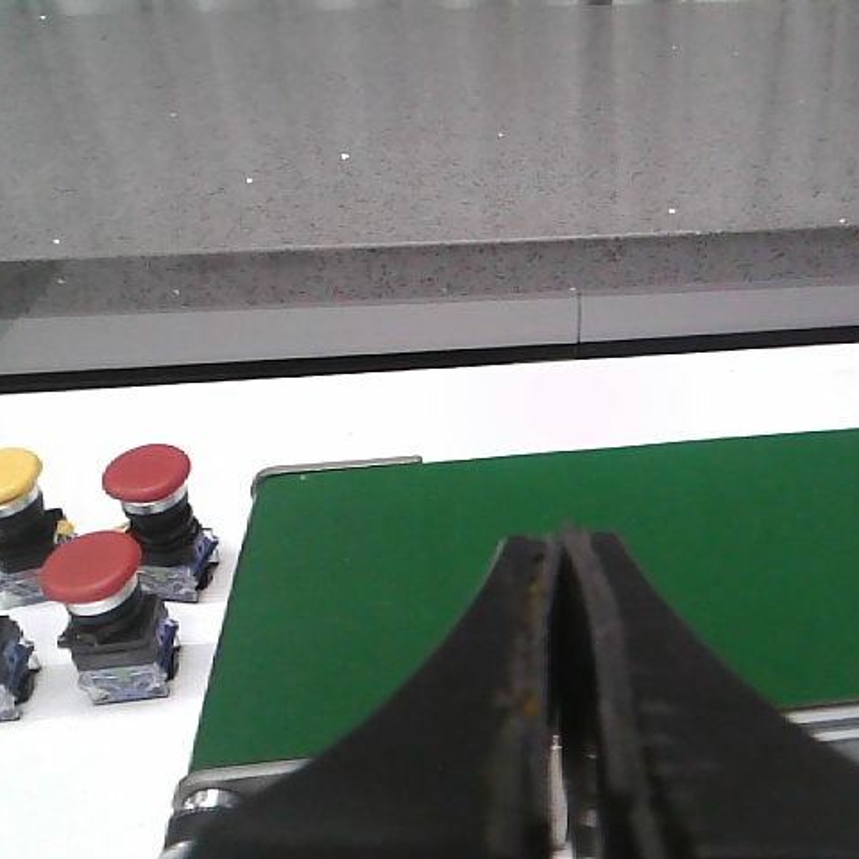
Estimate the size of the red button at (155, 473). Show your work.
Physical size ≈ 3.7 cm
Edges: (104, 473), (188, 473)
Size in the image = 188 − 104 = 84 px
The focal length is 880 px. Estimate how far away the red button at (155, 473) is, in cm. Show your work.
Depth = focal length × physical size ÷ size in the image = 880 × 3.7 ÷ 84 = 38.8 cm
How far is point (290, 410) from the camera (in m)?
0.57
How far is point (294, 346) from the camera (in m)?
0.60
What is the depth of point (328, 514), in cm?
39.3
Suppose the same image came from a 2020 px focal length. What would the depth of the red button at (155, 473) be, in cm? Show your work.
Depth = focal length × physical size ÷ size in the image = 2020 × 3.7 ÷ 84 = 89.0 cm
